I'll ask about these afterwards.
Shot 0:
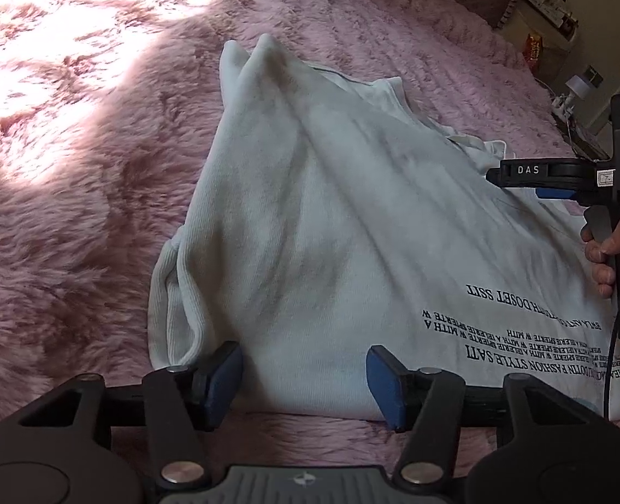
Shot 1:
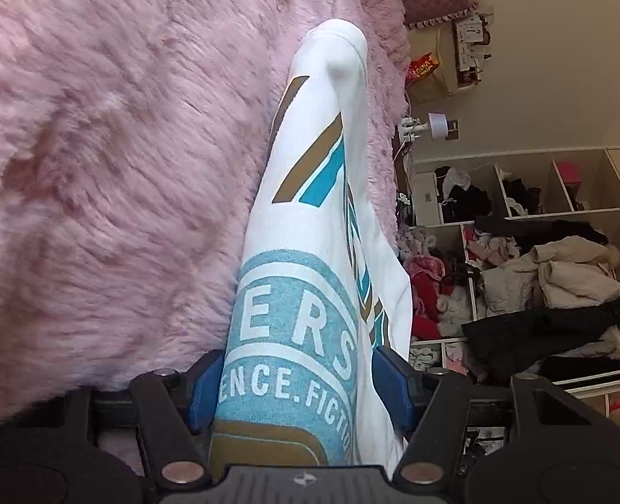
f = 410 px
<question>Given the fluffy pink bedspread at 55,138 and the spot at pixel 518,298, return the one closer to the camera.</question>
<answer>the fluffy pink bedspread at 55,138</answer>
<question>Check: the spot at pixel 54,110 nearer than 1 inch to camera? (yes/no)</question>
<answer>no</answer>
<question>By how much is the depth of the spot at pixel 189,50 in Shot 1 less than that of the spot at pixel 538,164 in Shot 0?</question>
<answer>7.6 inches</answer>
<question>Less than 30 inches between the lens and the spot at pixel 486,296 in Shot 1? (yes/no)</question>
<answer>no</answer>
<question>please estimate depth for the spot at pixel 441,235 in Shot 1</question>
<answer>99.1 inches</answer>
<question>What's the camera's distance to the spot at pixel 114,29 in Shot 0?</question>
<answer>9.8 inches</answer>
